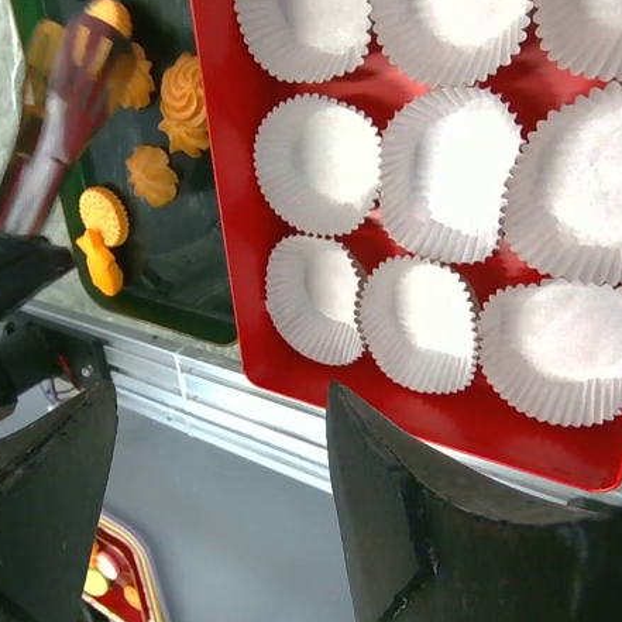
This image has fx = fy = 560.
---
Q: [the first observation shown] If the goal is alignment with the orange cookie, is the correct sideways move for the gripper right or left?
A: left
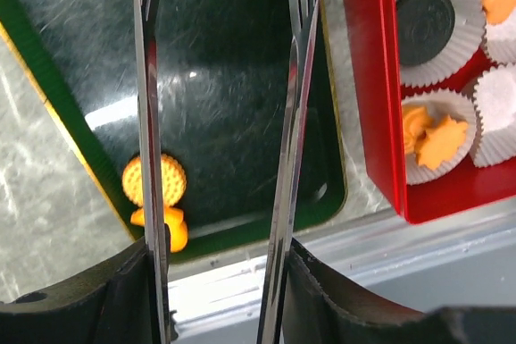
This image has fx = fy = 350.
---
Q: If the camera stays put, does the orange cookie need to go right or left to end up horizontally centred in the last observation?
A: left
